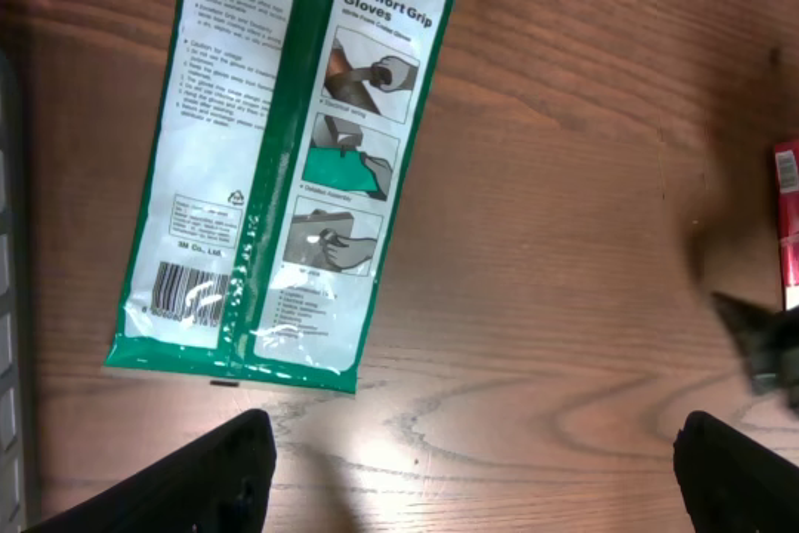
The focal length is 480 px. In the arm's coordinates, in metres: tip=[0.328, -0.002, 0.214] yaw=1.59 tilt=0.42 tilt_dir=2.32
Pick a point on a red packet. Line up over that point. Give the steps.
Red packet: at (790, 150)
Where the gripper would land: (361, 263)
Offset right in the picture ≈ 0.341 m
Offset up in the picture ≈ 0.077 m
Picture right, in the arm's axes = (cos(yaw), sin(yaw)) = (cos(1.59), sin(1.59)) = (-0.019, 1.000)
Picture up, in the arm's axes = (-sin(yaw), cos(yaw)) = (-1.000, -0.019)
Move = offset right × picture right + offset up × picture up = 0.341 × (-0.019, 1.000) + 0.077 × (-1.000, -0.019) = (-0.083, 0.340) m
Target = tip + move = (0.328, -0.002) + (-0.083, 0.340) = (0.245, 0.338) m
Distance to move = √((-0.083)² + 0.340²) = 0.350 m
Lined up before moving (within 0.02 m)? 0.350 ≥ 0.02, so no
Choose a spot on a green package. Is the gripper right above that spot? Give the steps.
Green package: at (298, 74)
Where the gripper would land: (361, 263)
Offset right in the picture ≈ -0.031 m
Offset up in the picture ≈ 0.107 m
Picture right, in the arm's axes = (cos(yaw), sin(yaw)) = (cos(1.59), sin(1.59)) = (-0.019, 1.000)
Picture up, in the arm's axes = (-sin(yaw), cos(yaw)) = (-1.000, -0.019)
Move = offset right × picture right + offset up × picture up = -0.031 × (-0.019, 1.000) + 0.107 × (-1.000, -0.019) = (-0.106, -0.033) m
Target = tip + move = (0.328, -0.002) + (-0.106, -0.033) = (0.222, -0.035) m
Distance to move = √((-0.106)² + (-0.033)²) = 0.111 m
Lined up (within 0.02 m)? 0.111 ≥ 0.02, so no
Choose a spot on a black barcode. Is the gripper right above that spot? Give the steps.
Black barcode: at (190, 289)
Where the gripper would land: (361, 263)
Offset right in the picture ≈ -0.094 m
Offset up in the picture ≈ -0.010 m
Picture right, in the arm's axes = (cos(yaw), sin(yaw)) = (cos(1.59), sin(1.59)) = (-0.019, 1.000)
Picture up, in the arm's axes = (-sin(yaw), cos(yaw)) = (-1.000, -0.019)
Move = offset right × picture right + offset up × picture up = -0.094 × (-0.019, 1.000) + (-0.010) × (-1.000, -0.019) = (0.012, -0.094) m
Target = tip + move = (0.328, -0.002) + (0.012, -0.094) = (0.340, -0.096) m
Distance to move = √(0.012² + (-0.094)²) = 0.095 m
Lined up (within 0.02 m)? 0.095 ≥ 0.02, so no
